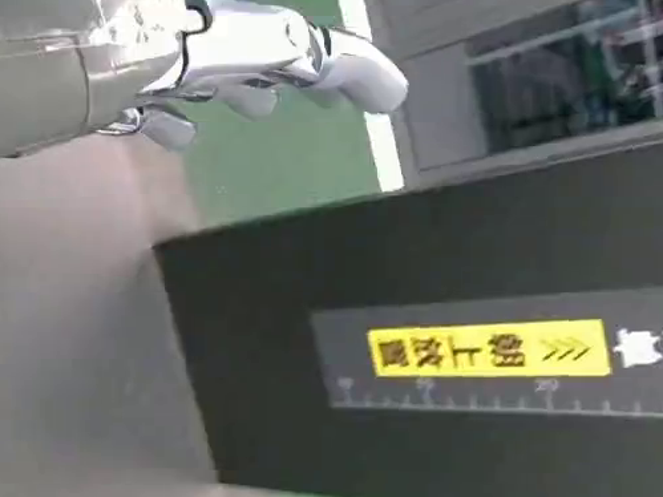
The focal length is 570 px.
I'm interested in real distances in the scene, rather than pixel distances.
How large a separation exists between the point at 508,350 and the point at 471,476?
0.065 metres

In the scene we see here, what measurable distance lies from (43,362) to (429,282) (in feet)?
0.588

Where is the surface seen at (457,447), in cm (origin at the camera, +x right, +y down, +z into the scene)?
(5.6, 9.0, 26.2)

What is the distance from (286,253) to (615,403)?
152 millimetres

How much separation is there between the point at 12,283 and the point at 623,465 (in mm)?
266

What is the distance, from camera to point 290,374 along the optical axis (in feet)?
0.970

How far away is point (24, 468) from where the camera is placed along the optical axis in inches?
9.22

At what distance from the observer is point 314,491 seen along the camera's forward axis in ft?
1.005

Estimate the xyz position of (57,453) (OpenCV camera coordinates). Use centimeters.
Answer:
(-12.7, 9.5, 24.9)

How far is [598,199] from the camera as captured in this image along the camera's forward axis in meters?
0.217

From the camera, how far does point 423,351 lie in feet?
0.850

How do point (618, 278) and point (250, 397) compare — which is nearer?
point (618, 278)

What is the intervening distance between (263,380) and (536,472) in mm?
137

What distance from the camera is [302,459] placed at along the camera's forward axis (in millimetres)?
305

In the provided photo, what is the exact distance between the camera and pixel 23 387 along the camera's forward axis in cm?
23.9

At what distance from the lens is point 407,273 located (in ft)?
0.836

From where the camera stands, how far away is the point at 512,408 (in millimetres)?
247

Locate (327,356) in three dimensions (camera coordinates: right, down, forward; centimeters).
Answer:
(-0.3, 5.4, 28.3)

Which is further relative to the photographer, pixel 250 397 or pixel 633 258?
pixel 250 397

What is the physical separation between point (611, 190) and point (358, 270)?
10.6 centimetres

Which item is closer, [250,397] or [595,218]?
[595,218]
